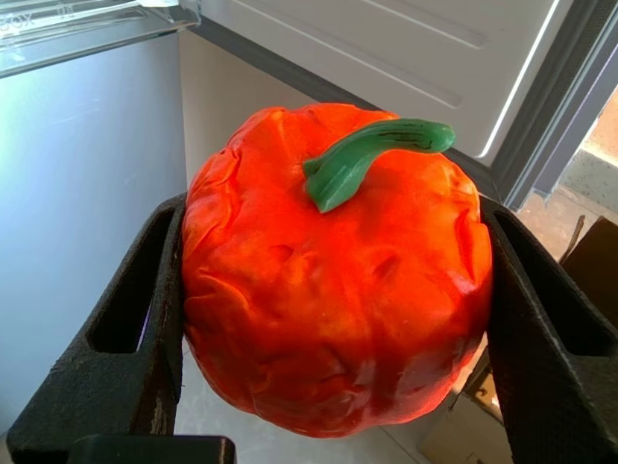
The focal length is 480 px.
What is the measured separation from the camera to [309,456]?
1016mm

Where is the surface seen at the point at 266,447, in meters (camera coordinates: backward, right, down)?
(-1.018, -0.092, 0.459)

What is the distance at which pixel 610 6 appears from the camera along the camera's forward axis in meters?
0.302

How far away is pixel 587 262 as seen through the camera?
1.081 meters

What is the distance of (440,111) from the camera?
411mm

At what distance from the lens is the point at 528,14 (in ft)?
1.094

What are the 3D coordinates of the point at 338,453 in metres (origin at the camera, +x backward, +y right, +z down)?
(-1.024, 0.061, 0.472)

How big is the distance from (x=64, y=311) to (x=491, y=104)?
812 millimetres

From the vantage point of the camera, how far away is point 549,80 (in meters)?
0.345

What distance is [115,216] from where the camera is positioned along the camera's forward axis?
831 millimetres

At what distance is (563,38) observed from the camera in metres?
0.326

